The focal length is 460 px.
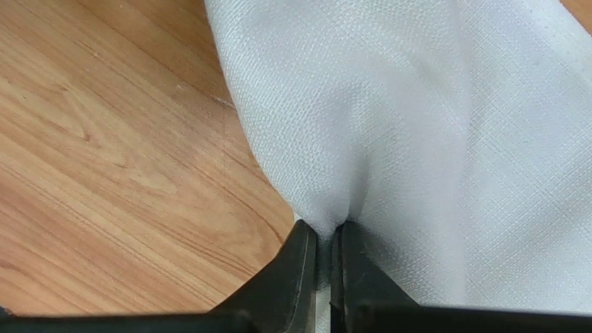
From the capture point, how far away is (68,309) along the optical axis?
0.179 meters

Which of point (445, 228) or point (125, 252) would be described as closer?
point (445, 228)

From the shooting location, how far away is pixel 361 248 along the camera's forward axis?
117 millimetres

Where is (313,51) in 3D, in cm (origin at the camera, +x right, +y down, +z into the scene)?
(0.5, -3.3, 13.2)

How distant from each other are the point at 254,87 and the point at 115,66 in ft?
0.189

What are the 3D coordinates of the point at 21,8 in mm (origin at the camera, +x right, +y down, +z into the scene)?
(-90, -52, 156)

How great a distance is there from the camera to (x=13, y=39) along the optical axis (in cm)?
15.9

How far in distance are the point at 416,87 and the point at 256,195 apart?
0.212 ft

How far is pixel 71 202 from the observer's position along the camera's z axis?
169mm

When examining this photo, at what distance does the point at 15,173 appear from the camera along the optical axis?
0.556ft

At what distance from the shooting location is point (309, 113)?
0.422 ft

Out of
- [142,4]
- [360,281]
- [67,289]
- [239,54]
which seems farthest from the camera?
[67,289]

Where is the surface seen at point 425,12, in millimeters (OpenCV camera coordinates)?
(38, -45, 134)

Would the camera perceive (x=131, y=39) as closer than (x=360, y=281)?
No

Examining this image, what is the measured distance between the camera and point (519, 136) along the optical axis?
143 millimetres

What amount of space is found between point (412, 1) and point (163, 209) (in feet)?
0.355

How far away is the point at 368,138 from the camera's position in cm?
13.2

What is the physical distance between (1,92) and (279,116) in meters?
0.104

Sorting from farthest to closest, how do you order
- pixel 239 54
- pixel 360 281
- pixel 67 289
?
1. pixel 67 289
2. pixel 239 54
3. pixel 360 281

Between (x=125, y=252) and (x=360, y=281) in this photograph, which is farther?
(x=125, y=252)

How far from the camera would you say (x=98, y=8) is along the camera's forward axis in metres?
0.153

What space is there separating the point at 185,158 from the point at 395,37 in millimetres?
80
